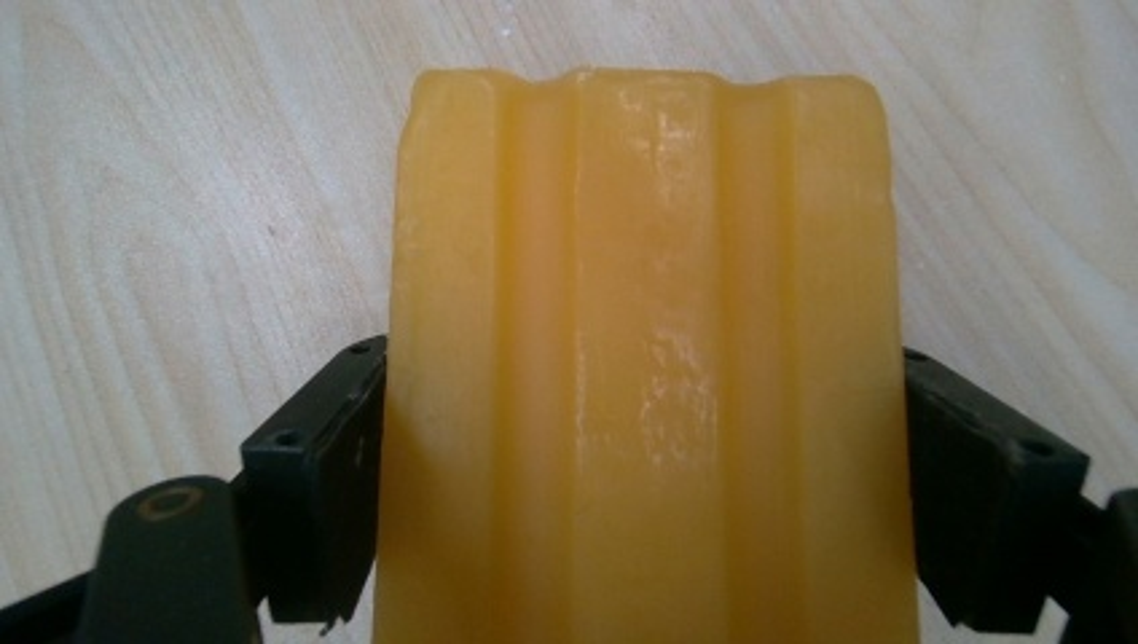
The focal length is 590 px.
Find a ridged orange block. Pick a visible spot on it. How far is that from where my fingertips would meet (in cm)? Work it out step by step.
Where the fingertips would meet: pixel (614, 355), depth ≈ 11.2 cm
Ridged orange block: pixel (645, 492), depth ≈ 7.4 cm
Forward = object depth - fingertip depth = 7.4 - 11.2 = -3.8 cm
Right of the fingertips ≈ 0.1 cm
Down from the fingertips ≈ 1.5 cm
Distance = √(forward² + right² + down²) = √((-3.8)² + 0.1² + 1.5²) = 4.1 cm
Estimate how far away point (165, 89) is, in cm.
11.6
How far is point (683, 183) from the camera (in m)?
0.080
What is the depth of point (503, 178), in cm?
8.1
